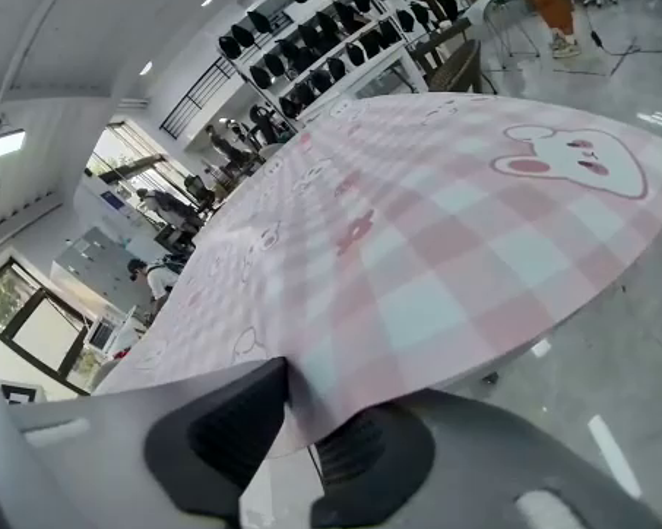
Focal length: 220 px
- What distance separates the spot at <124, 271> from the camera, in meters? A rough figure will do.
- 2.21 meters
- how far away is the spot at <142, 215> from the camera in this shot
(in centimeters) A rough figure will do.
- 339 centimeters
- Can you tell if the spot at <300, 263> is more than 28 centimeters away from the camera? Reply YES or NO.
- NO
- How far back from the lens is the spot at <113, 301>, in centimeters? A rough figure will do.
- 187 centimeters
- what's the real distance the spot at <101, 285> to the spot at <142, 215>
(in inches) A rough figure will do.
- 90 inches
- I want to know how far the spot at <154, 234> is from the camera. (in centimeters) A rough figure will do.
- 348 centimeters
